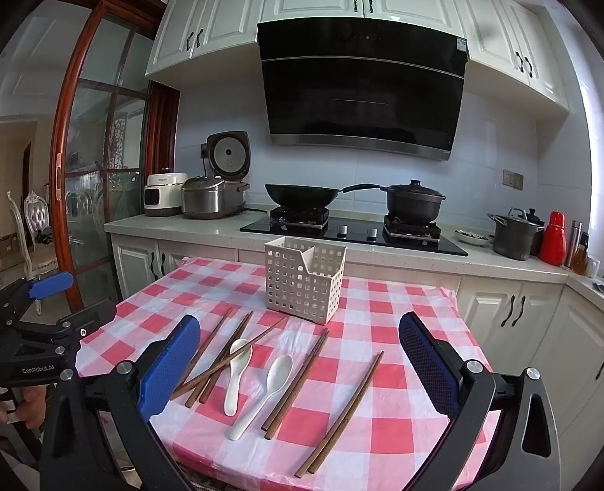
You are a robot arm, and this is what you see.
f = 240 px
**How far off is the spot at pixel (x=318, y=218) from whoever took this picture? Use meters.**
about 0.914m

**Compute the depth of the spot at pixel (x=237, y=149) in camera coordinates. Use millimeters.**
about 1162mm

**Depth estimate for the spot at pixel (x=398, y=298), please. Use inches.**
about 22.9in

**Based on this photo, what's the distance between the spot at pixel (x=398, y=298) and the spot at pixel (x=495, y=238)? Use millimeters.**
about 598mm

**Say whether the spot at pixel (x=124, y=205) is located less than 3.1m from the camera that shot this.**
yes

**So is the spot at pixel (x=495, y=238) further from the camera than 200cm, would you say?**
no

